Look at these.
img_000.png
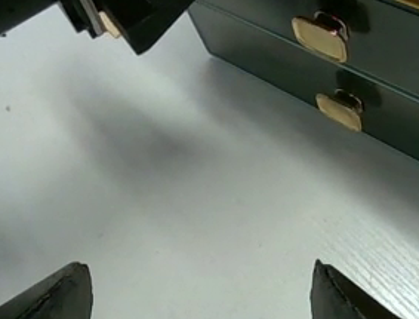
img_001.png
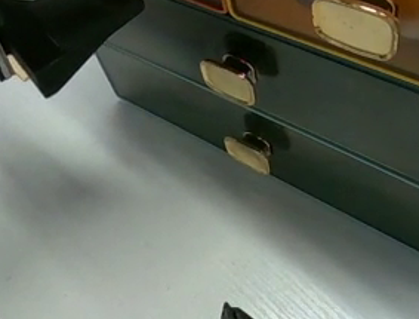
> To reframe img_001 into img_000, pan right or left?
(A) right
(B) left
B
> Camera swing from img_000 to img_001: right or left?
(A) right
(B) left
A
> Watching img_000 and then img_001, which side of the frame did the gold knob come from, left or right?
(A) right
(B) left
A
